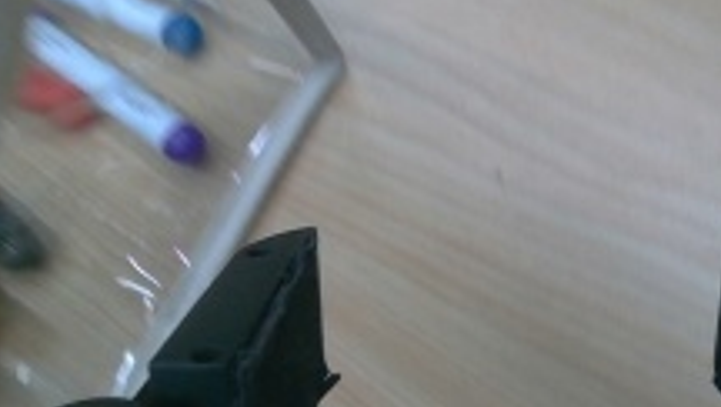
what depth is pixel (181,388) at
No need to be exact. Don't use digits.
Seven centimetres.
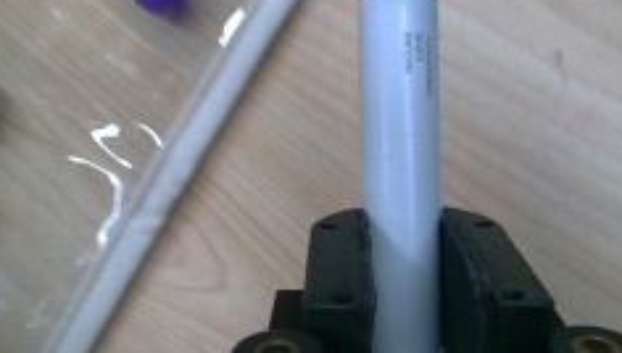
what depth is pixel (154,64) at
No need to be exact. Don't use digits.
Seventeen centimetres.
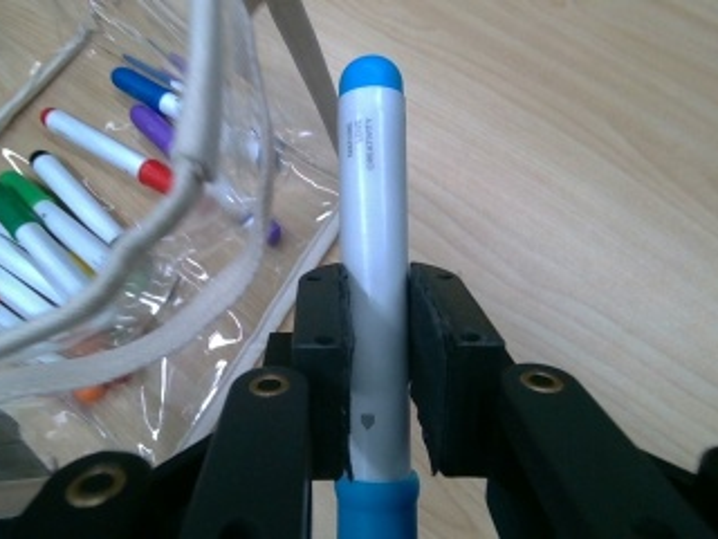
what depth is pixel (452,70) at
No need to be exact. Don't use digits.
Thirty-two centimetres.
